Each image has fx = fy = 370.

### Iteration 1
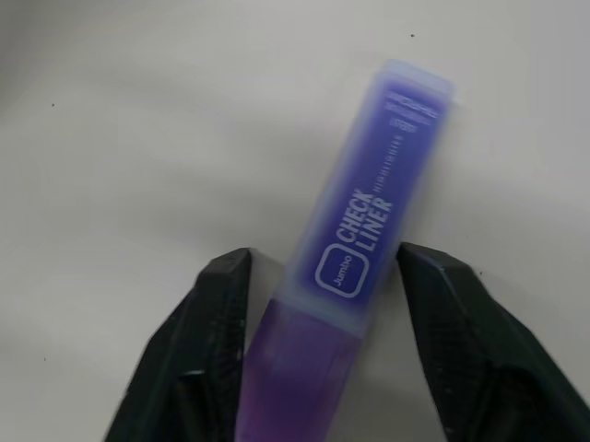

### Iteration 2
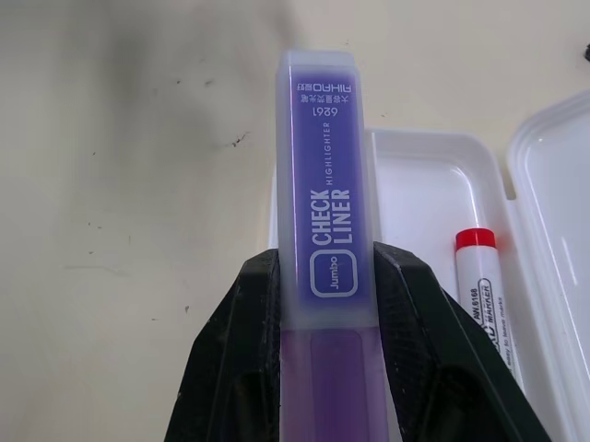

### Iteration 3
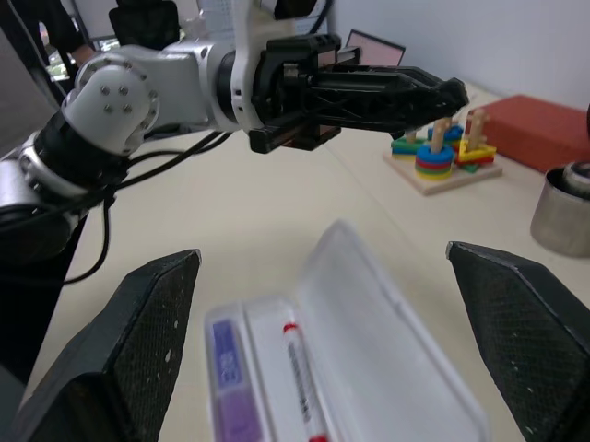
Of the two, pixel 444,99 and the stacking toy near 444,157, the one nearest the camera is pixel 444,99.
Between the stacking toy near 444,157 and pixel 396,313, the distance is 31.4 centimetres.
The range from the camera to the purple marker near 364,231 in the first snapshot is 9.2 centimetres.
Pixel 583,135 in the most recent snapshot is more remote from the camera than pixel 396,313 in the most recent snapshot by 23.2 centimetres.
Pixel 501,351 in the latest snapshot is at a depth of 7.7 centimetres.
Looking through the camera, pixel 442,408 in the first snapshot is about 7.3 centimetres away.
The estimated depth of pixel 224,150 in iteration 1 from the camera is 11.7 centimetres.
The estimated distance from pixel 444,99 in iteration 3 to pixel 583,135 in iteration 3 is 44.1 centimetres.
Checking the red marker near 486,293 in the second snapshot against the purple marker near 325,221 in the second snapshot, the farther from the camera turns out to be the red marker.
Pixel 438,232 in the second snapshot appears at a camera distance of 15.9 centimetres.
